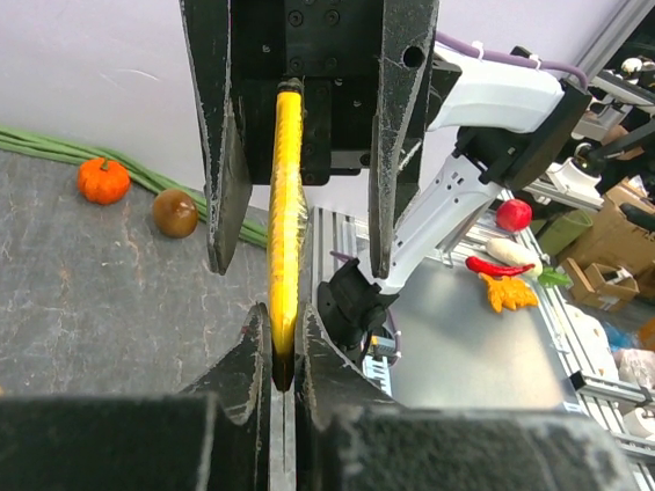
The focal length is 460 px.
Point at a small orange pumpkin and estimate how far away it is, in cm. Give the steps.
Position in the image: (104, 182)
Opposite edges: (78, 181), (130, 181)
Span in pixels = 130 - 78 = 52 px
Physical span ≈ 7.9 cm
Distance = focal length * physical span / span in pixels = 460 * 7.9 / 52 = 69.9 cm
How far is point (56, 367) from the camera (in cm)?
54.1
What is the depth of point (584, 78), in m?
0.460
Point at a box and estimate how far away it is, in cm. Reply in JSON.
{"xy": [591, 290], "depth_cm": 246.2}
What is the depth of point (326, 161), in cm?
21.8
